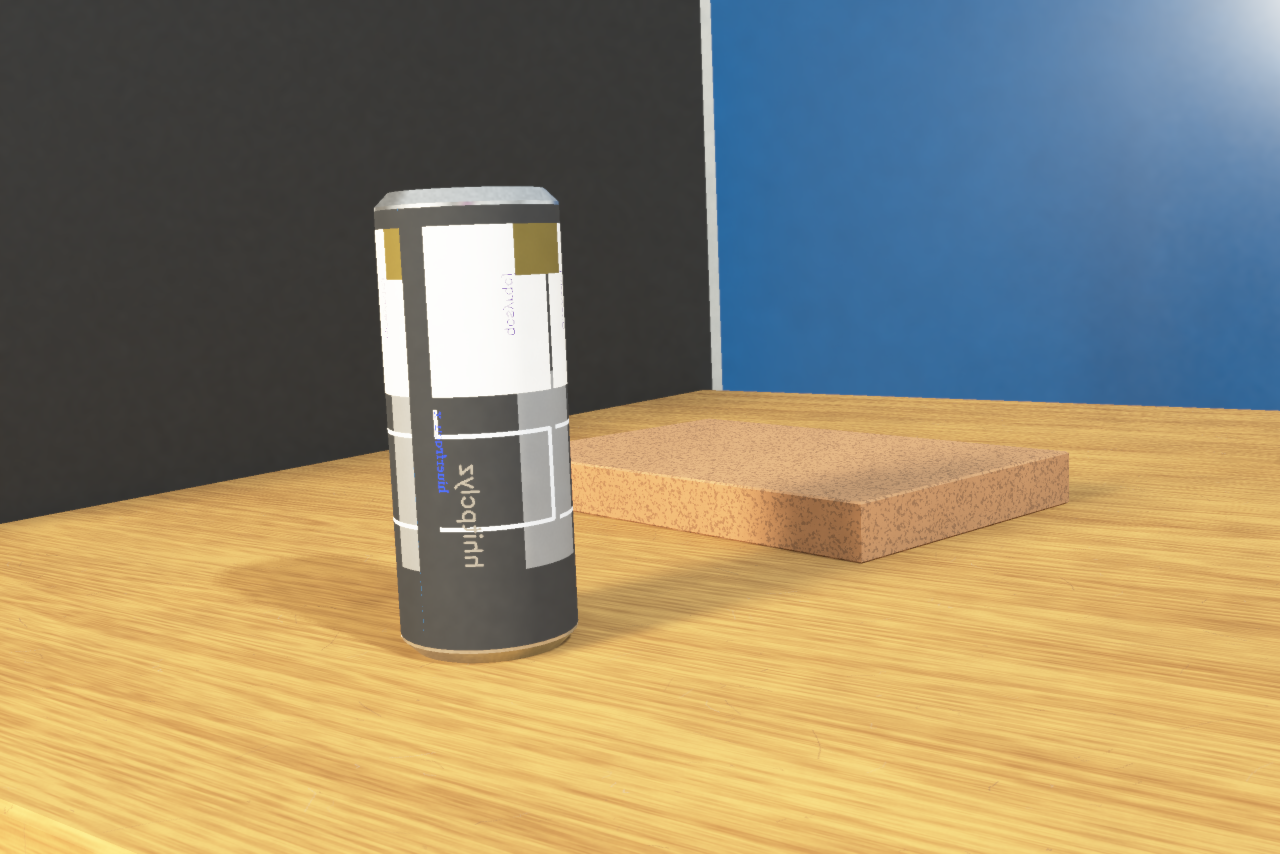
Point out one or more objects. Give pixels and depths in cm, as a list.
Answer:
- can (477, 420): 37.3 cm

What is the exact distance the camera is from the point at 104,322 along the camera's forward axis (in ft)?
2.194

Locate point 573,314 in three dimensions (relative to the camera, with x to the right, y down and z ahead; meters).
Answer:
(-0.047, -0.080, 0.960)

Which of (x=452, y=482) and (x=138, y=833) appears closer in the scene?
(x=138, y=833)

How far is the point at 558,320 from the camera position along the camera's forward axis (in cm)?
38.8

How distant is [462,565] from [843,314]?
1616mm

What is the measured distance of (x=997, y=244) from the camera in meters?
1.795

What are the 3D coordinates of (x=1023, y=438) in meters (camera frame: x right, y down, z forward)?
(0.218, 0.007, 0.770)

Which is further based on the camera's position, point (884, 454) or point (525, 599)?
point (884, 454)

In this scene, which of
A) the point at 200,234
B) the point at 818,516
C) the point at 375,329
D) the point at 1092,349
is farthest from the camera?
the point at 1092,349

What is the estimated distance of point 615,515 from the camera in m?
0.584

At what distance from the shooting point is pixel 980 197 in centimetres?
180.1

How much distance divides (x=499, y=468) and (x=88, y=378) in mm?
370

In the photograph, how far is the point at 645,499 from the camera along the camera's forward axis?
0.568m

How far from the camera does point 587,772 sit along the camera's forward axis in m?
0.302

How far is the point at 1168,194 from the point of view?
5.441ft

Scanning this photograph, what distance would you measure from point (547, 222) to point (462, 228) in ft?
0.087

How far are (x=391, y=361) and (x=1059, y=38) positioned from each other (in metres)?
1.535
